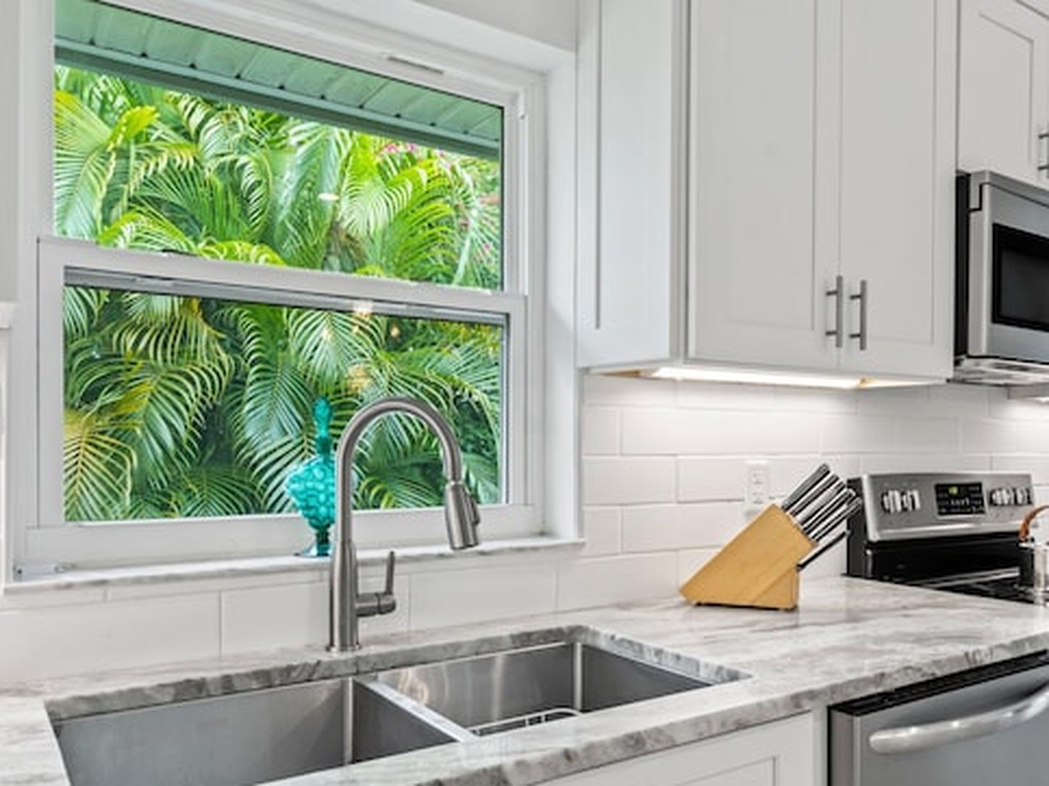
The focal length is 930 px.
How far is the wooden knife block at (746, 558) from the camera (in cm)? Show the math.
Edges: (691, 604), (788, 514)
Real size ~ 26.6 cm
Size in pixels = sqrt((788 - 691)**2 + (604 - 514)**2) = 132 px
Distance = focal length * real size / size in pixels = 930 * 26.6 / 132 = 187.4 cm
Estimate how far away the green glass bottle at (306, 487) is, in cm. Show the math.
Edges: (320, 397), (319, 556)
Real size ~ 27.5 cm
Size in pixels = sqrt((320 - 319)**2 + (556 - 397)**2) = 159 px
Distance = focal length * real size / size in pixels = 930 * 27.5 / 159 = 160.8 cm
